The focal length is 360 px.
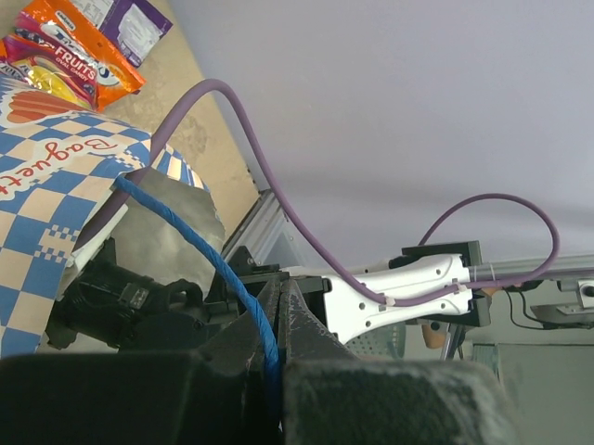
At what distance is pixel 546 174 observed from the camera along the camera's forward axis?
0.68m

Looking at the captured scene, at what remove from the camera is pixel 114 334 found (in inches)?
10.06

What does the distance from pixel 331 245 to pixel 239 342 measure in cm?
86.1

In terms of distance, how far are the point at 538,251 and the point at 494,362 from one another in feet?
9.63

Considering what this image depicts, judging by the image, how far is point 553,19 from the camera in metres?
0.54

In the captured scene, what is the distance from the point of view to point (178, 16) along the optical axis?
0.70 meters

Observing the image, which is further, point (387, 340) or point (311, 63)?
point (387, 340)

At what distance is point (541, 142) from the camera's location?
2.128ft

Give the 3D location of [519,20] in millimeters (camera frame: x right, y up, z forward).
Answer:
(338, 319, 554)

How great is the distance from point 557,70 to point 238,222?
0.62m

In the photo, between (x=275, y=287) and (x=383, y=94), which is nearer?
(x=275, y=287)

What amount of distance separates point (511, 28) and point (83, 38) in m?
0.62

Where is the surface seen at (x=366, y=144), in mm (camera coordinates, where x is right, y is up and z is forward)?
(134, 170, 752)

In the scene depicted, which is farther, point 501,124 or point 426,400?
point 501,124

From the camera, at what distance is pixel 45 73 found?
0.41 m

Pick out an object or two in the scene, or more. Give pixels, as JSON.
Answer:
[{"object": "paper bag", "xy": [42, 259]}]

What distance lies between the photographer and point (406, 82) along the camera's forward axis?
658 millimetres

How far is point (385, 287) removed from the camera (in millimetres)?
343
